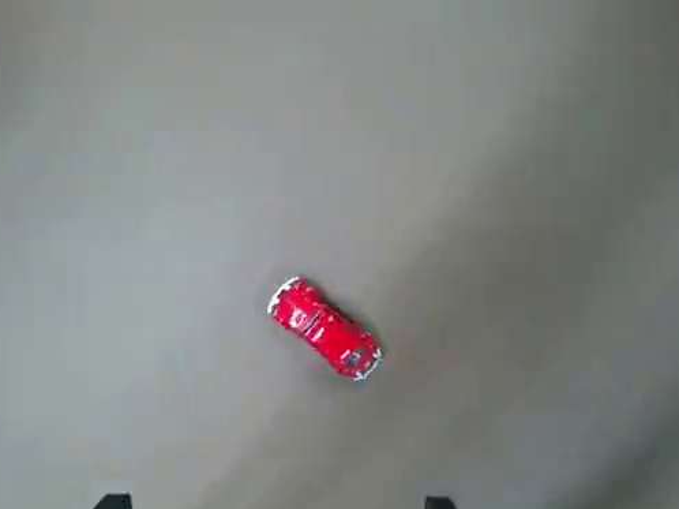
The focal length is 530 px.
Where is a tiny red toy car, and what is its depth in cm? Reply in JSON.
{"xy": [299, 306], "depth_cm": 48.5}
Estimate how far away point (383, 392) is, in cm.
52.2
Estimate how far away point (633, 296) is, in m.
0.503
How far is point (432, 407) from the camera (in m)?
0.524
